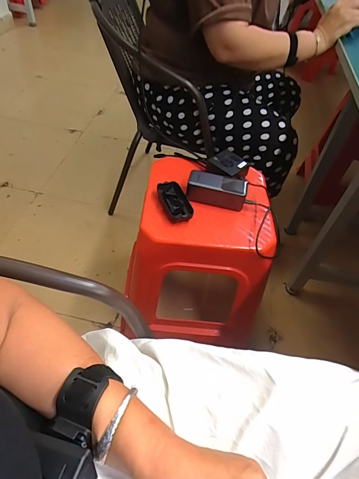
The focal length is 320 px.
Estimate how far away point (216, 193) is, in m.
0.706
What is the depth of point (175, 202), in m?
0.700
